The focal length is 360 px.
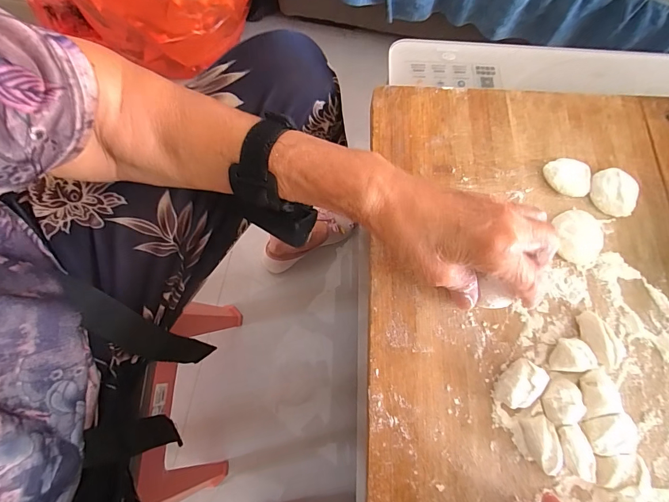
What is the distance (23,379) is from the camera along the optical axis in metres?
0.20

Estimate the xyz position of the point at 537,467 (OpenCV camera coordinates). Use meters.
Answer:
(0.140, 0.149, 0.248)

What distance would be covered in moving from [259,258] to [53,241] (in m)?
0.44

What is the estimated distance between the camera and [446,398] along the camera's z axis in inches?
10.26

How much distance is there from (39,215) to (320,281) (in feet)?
1.67

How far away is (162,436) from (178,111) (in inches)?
11.96

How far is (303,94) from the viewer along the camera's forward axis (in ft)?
1.07

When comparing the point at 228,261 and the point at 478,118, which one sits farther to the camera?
the point at 228,261

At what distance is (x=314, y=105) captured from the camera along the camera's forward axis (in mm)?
337

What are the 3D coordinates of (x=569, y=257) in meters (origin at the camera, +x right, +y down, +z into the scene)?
(0.189, 0.005, 0.290)

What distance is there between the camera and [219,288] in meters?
0.73

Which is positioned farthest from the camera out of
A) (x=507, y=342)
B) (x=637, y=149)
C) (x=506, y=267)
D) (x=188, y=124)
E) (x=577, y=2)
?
(x=577, y=2)

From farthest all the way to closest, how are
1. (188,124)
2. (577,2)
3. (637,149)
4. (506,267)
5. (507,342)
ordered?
(577,2), (637,149), (507,342), (188,124), (506,267)

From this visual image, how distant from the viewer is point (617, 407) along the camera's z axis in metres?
0.25

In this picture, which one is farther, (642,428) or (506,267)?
(642,428)

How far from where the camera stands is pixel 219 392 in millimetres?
690

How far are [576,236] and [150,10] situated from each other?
78.0 cm

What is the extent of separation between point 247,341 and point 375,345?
1.663ft

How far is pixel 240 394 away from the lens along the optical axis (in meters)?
0.70

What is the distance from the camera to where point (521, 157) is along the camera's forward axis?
0.32 m

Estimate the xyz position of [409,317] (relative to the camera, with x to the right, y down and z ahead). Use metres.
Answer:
(0.057, 0.051, 0.277)

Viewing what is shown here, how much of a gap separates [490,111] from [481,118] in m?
0.01

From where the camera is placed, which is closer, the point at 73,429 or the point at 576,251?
the point at 73,429
